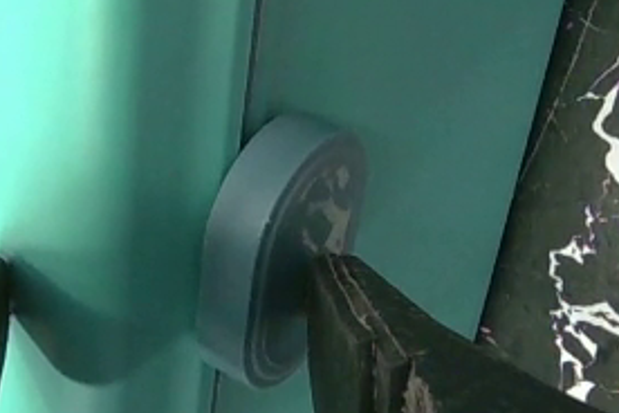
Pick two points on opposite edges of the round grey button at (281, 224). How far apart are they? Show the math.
True size ≈ 4.5 cm
Edges: (220, 371), (325, 123)
Apparent size = √((325 − 220)² + (371 − 123)²) = 269 px
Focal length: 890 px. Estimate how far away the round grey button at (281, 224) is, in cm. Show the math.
Distance = focal length × true size ÷ apparent size = 890 × 4.5 ÷ 269 = 14.9 cm
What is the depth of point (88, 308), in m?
0.137
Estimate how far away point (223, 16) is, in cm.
12.6
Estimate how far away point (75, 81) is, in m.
0.122
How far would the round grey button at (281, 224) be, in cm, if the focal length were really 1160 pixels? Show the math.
Distance = focal length × true size ÷ apparent size = 1160 × 4.5 ÷ 269 = 19.4 cm
